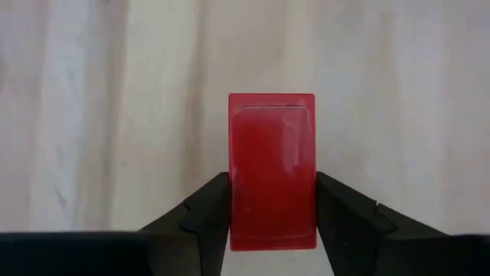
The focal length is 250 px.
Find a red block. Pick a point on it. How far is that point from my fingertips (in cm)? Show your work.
Where the fingertips would meet: pixel (270, 181), depth ≈ 10.9 cm
Red block: pixel (271, 118), depth ≈ 9.5 cm
Forward = object depth − fingertip depth = 9.5 − 10.9 = -1.4 cm
Right of the fingertips ≈ -0.1 cm
Down from the fingertips ≈ -2.6 cm
Distance = √(forward² + right² + down²) = √((-1.4)² + (-0.1)² + (-2.6)²) = 3.0 cm
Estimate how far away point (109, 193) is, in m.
0.135
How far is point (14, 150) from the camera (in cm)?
13.6
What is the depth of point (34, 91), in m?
0.137
